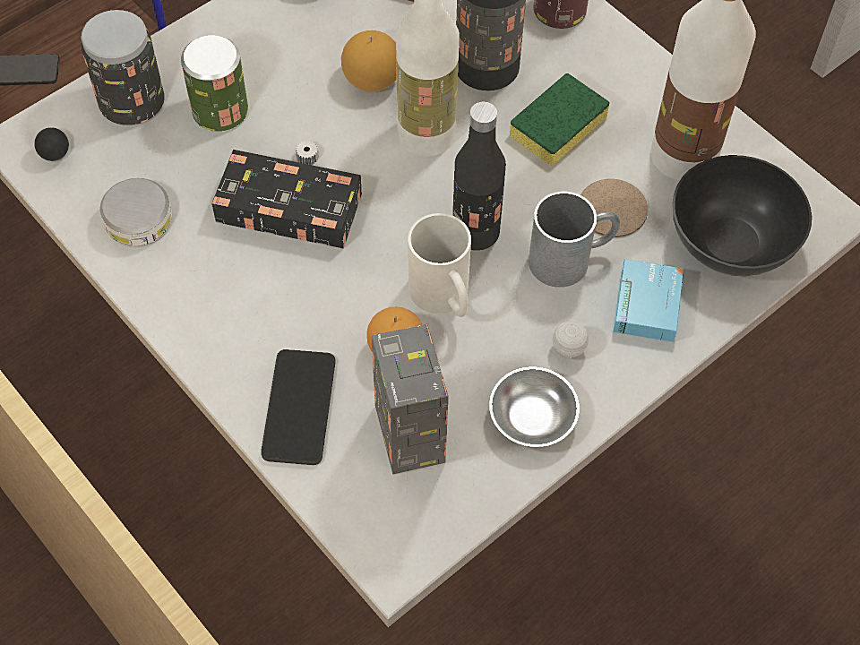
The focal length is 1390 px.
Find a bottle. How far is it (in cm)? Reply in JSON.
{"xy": [480, 178], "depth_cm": 160.7}
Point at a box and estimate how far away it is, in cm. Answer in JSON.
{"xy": [288, 198], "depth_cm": 171.7}
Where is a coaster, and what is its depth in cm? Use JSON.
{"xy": [617, 202], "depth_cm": 176.4}
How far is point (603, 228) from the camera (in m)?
1.74
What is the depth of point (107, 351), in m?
2.58
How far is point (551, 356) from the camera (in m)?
1.65
